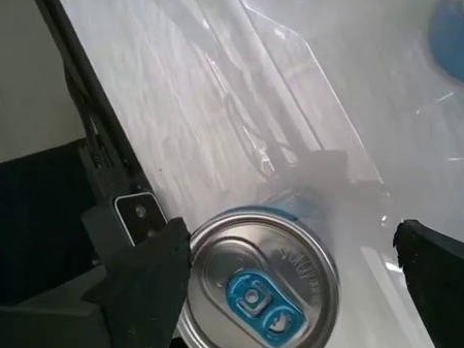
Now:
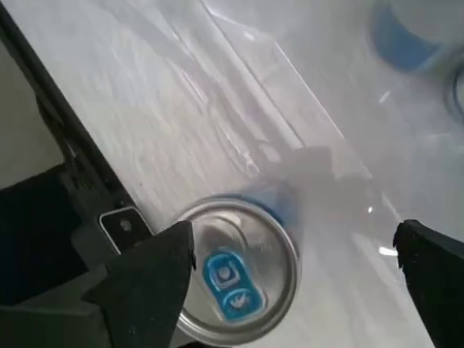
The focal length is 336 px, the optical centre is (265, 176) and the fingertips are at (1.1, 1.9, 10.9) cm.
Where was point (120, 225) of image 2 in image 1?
[135, 211]
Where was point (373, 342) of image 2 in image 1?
out of view
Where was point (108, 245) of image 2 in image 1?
[122, 232]
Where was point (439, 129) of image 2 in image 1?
out of view
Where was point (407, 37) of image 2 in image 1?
out of view
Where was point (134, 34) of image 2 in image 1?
[166, 15]
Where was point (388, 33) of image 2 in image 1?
[452, 36]
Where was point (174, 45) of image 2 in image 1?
[205, 33]
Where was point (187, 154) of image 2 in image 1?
[207, 142]
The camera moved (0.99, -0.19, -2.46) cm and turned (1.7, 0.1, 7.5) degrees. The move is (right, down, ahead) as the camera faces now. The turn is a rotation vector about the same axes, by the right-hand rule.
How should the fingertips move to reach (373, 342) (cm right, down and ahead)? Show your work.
In image 1: out of view, so can't triangulate
Depth ≈ 24.3 cm
Right of the camera = (x - centre x) * depth / focal length = (373 - 265) * 24.3 / 336 = 7.8 cm
Down from the camera = (y - centre y) * depth / focal length = (342 - 176) * 24.3 / 336 = 12.0 cm
From the fingertips = (right, down, depth) - fingertips = (7.8, 12.0, 24.3) - (1.1, 1.9, 10.9) = (6.7, 10.1, 13.4) cm
Is that point where the fingertips would close? no
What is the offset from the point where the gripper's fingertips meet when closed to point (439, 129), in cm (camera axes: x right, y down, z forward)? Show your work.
In image 1: out of view, so can't triangulate
Depth ≈ 23.1 cm
Right of the camera ≈ 12.1 cm
Down from the camera ≈ -3.3 cm
From the fingertips = (right, down, depth) - fingertips = (12.1, -3.3, 23.1) - (1.1, 1.9, 10.9) = (11.0, -5.2, 12.2) cm
Is that point where the fingertips would close? no
